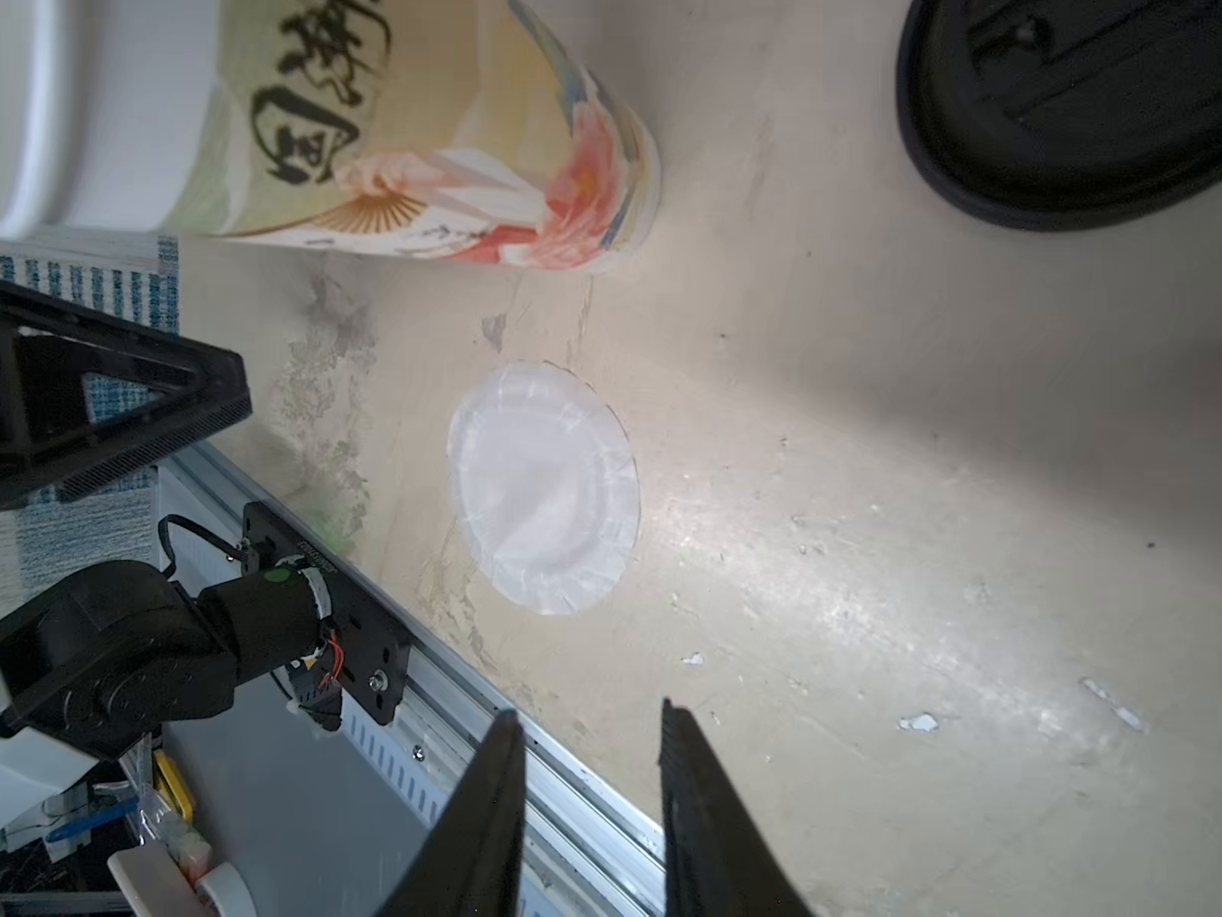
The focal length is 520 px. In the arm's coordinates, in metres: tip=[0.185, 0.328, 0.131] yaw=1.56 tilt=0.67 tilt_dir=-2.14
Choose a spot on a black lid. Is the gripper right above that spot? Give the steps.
Black lid: at (1081, 106)
Where the gripper would land: (776, 561)
Error right in the picture ≈ 0.070 m
Error up in the picture ≈ 0.122 m
Picture right, in the arm's axes = (cos(yaw), sin(yaw)) = (cos(1.56), sin(1.56)) = (0.011, 1.000)
Picture up, in the arm's axes = (-sin(yaw), cos(yaw)) = (-1.000, 0.011)
Move = error right × picture right + error up × picture up = 0.070 × (0.011, 1.000) + 0.122 × (-1.000, 0.011) = (-0.121, 0.071) m
Target = tip + move = (0.185, 0.328) + (-0.121, 0.071) = (0.064, 0.399) m
Distance to move = √((-0.121)² + 0.071²) = 0.140 m
Lined up (within 0.02 m)? 0.140 ≥ 0.02, so no
